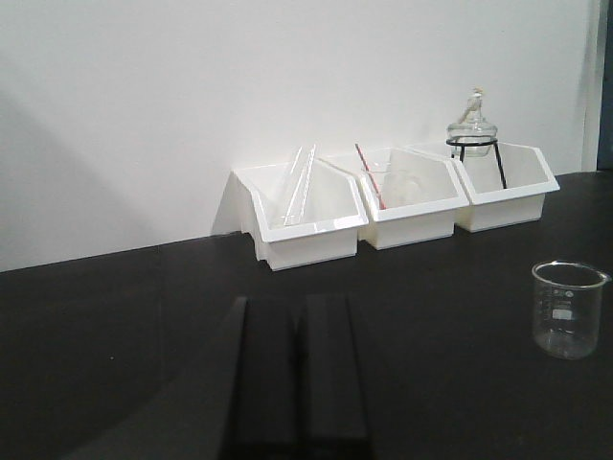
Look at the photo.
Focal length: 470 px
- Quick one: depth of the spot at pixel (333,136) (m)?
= 0.857
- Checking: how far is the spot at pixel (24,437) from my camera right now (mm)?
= 382
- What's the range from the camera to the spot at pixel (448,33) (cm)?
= 86.8
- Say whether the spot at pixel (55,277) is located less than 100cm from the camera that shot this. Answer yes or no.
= Yes
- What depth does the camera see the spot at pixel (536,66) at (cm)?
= 93.9
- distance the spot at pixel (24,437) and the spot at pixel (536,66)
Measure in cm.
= 100.4
